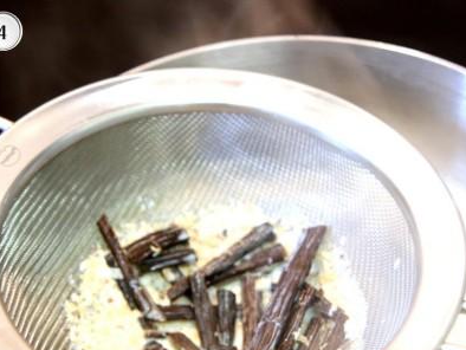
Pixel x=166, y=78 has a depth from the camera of 46 centimetres.
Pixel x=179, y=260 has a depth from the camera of 47 centimetres.
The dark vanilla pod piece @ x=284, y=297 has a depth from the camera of 45 centimetres.
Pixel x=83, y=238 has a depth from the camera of 47 centimetres.
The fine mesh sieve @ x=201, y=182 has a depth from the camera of 49 centimetres.
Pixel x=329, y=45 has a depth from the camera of 48 centimetres.
